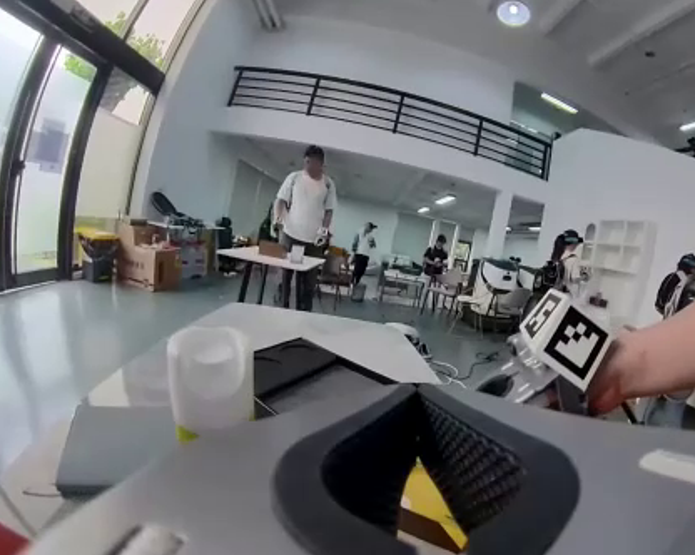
Quick one: depth of pixel column 532, row 333?
Its depth is about 21cm.
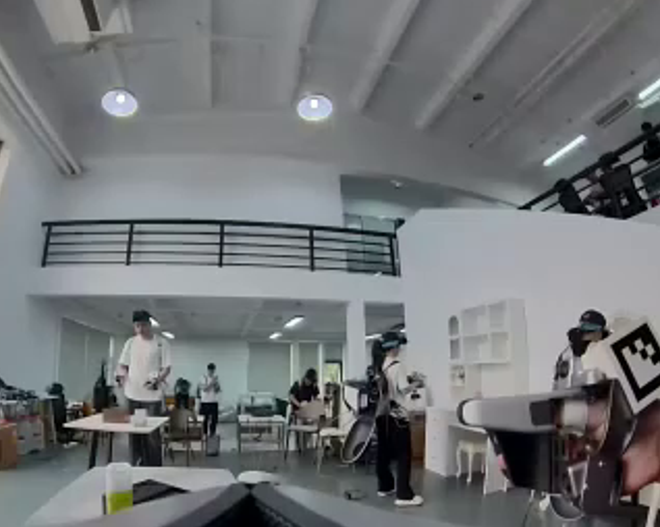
Quick one: depth of pixel column 355, row 208?
Its depth is about 752cm.
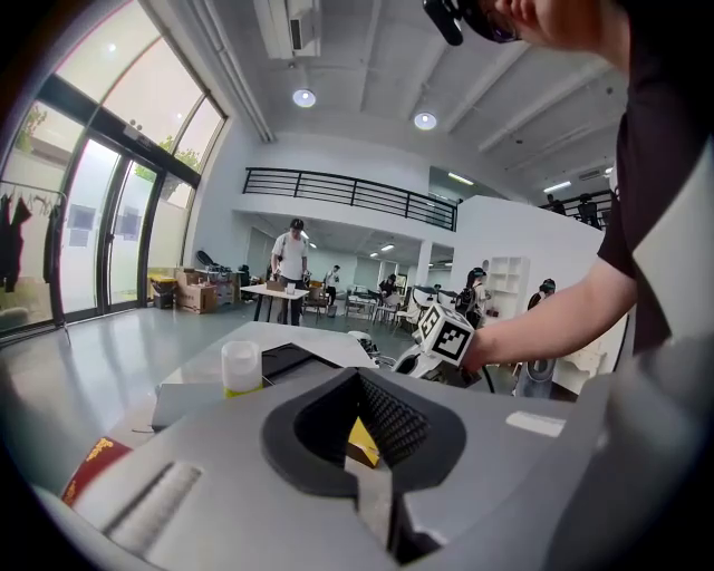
Quick one: depth of pixel column 459, row 216?
Its depth is about 415cm.
